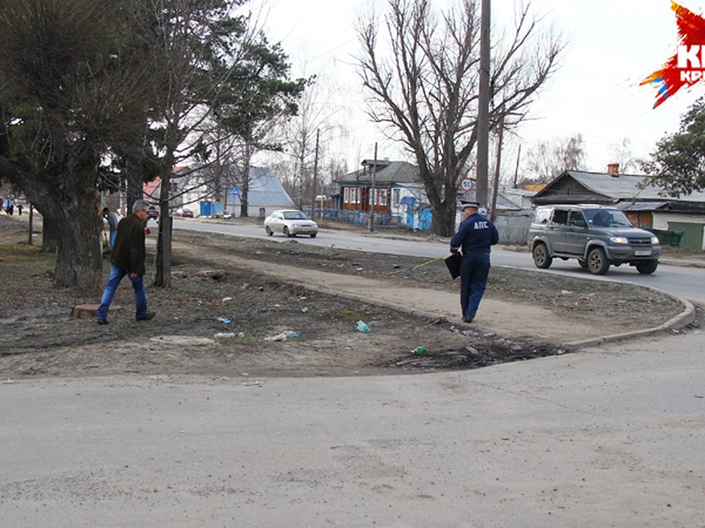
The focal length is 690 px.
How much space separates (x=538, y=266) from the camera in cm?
2186

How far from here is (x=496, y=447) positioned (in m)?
5.12

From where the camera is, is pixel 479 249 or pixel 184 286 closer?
pixel 479 249

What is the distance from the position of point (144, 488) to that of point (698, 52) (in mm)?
5473

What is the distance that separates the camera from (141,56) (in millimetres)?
13281

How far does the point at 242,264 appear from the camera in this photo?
2133 cm

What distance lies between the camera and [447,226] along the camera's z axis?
4734 cm

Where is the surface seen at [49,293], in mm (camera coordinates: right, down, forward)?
(-5935, 569, 13547)

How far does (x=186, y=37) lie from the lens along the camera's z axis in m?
13.4

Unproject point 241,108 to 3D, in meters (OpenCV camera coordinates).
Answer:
(-2.41, -3.38, 15.02)

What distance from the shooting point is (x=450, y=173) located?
45438 millimetres

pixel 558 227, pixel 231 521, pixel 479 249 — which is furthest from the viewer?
pixel 558 227

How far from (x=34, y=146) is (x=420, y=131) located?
34.1 metres

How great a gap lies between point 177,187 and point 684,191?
95.6 ft

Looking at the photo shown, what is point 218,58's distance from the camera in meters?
14.7

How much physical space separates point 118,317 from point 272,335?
9.37 ft

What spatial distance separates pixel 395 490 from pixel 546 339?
5592 millimetres

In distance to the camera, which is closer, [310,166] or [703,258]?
[703,258]

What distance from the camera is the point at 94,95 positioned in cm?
1152

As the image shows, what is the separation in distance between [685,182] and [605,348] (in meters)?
29.3

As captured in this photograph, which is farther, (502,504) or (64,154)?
(64,154)

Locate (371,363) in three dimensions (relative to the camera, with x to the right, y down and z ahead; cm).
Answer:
(23, 118, 821)

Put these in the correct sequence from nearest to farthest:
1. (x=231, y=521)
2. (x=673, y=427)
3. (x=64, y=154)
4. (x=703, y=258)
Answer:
(x=231, y=521) → (x=673, y=427) → (x=64, y=154) → (x=703, y=258)
